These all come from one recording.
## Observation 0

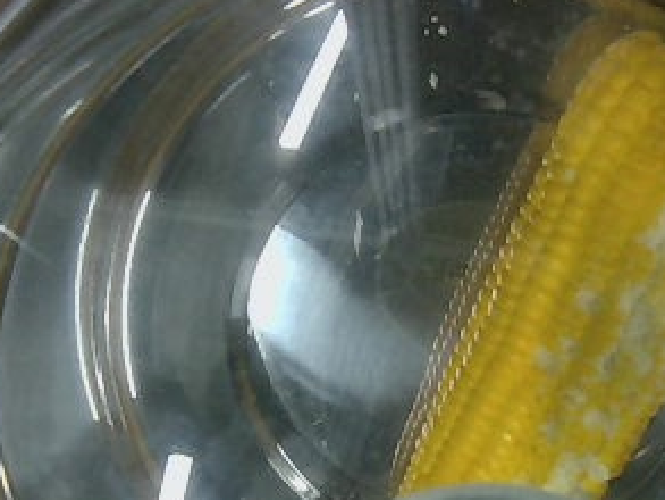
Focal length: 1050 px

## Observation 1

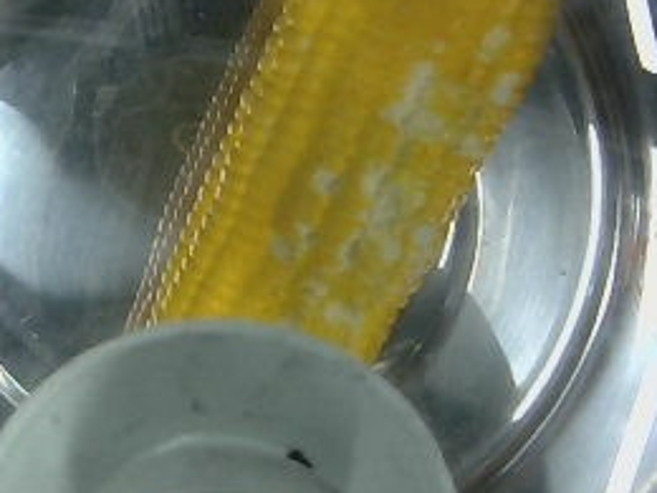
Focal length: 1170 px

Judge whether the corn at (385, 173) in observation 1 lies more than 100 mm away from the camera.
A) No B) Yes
B)
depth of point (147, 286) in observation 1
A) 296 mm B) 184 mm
A)
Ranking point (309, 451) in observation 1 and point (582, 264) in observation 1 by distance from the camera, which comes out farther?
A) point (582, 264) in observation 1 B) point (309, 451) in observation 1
A)
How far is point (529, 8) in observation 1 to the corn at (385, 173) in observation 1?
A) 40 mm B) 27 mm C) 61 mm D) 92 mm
A)
